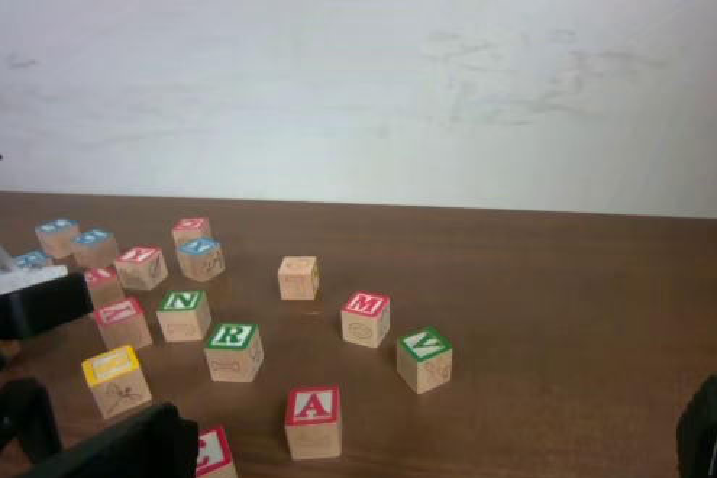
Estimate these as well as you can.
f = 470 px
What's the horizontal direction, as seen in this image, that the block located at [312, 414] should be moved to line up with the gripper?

right

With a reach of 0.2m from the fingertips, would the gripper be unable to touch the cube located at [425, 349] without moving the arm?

Yes

